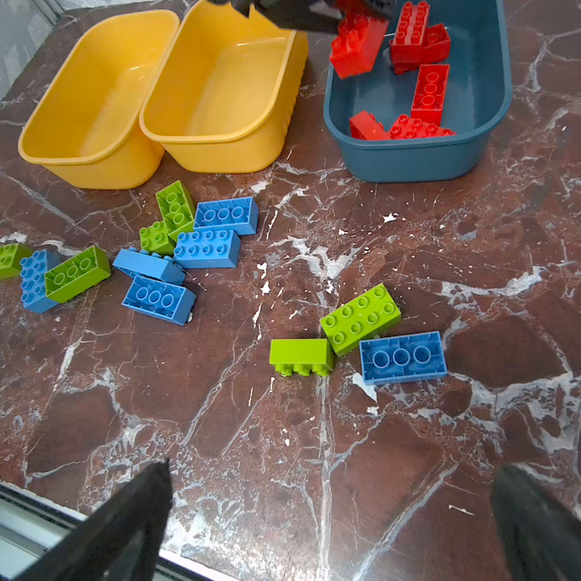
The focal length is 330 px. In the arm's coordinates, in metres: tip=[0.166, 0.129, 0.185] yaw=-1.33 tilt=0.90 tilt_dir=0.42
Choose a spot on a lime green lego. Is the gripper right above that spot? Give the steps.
Lime green lego: at (369, 313)
Spot straight below the gripper: (373, 457)
Offset right in the image: about 0.005 m
Offset up in the image: about 0.104 m
Image right, in the arm's axes = (cos(yaw), sin(yaw)) = (cos(-1.33), sin(-1.33)) = (0.238, -0.971)
Image up, in the arm's axes = (-sin(yaw), cos(yaw)) = (0.971, 0.238)
Move = offset right * image right + offset up * image up = 0.005 * (0.238, -0.971) + 0.104 * (0.971, 0.238) = (0.102, 0.020) m
New position = tip + move = (0.166, 0.129) + (0.102, 0.020) = (0.268, 0.149) m
Length of the move = sqrt(0.102^2 + 0.020^2) = 0.104 m
Lined up (within 0.02 m)? 0.104 >= 0.02, so no
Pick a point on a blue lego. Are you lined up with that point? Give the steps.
Blue lego: at (405, 358)
Spot straight below the gripper: (373, 457)
Offset right in the image: about 0.031 m
Offset up in the image: about 0.069 m
Image right, in the arm's axes = (cos(yaw), sin(yaw)) = (cos(-1.33), sin(-1.33)) = (0.238, -0.971)
Image up, in the arm's axes = (-sin(yaw), cos(yaw)) = (0.971, 0.238)
Move = offset right * image right + offset up * image up = 0.031 * (0.238, -0.971) + 0.069 * (0.971, 0.238) = (0.074, -0.014) m
New position = tip + move = (0.166, 0.129) + (0.074, -0.014) = (0.240, 0.115) m
Length of the move = sqrt(0.074^2 + (-0.014)^2) = 0.075 m
Lined up (within 0.02 m)? 0.075 >= 0.02, so no
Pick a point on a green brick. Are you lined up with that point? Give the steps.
Green brick: at (79, 273)
Spot straight below the gripper: (373, 457)
Offset right in the image: about -0.313 m
Offset up in the image: about 0.176 m
Image right, in the arm's axes = (cos(yaw), sin(yaw)) = (cos(-1.33), sin(-1.33)) = (0.238, -0.971)
Image up, in the arm's axes = (-sin(yaw), cos(yaw)) = (0.971, 0.238)
Move = offset right * image right + offset up * image up = -0.313 * (0.238, -0.971) + 0.176 * (0.971, 0.238) = (0.096, 0.346) m
New position = tip + move = (0.166, 0.129) + (0.096, 0.346) = (0.262, 0.475) m
Length of the move = sqrt(0.096^2 + 0.346^2) = 0.359 m
Lined up (within 0.02 m)? 0.359 >= 0.02, so no
